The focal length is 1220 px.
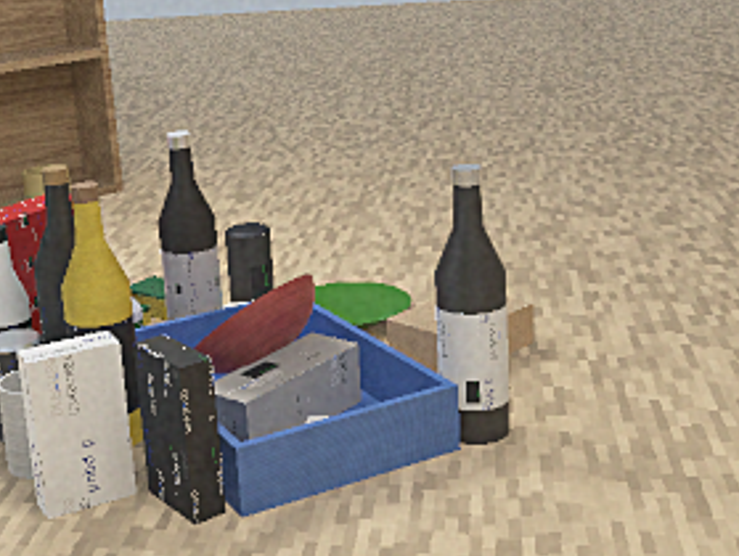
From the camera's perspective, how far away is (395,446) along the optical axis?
4.247 feet

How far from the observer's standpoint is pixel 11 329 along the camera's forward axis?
4.724 feet

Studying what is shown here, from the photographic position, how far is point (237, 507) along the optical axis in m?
1.23

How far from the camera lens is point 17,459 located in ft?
4.30

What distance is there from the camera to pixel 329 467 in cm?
125.8

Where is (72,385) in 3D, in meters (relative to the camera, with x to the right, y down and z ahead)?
(-0.296, 0.108, 1.204)

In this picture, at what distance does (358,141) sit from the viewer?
2.86 metres

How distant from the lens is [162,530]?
120.0 centimetres

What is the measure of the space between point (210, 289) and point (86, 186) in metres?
0.33

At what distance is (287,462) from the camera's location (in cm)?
122.9

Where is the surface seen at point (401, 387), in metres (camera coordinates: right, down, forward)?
(0.035, 0.125, 1.406)

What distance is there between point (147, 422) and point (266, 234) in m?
0.56

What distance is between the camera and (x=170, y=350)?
1.20 metres

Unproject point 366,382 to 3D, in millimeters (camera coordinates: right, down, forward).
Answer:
(-4, 125, 1478)

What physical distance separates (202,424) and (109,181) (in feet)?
4.72
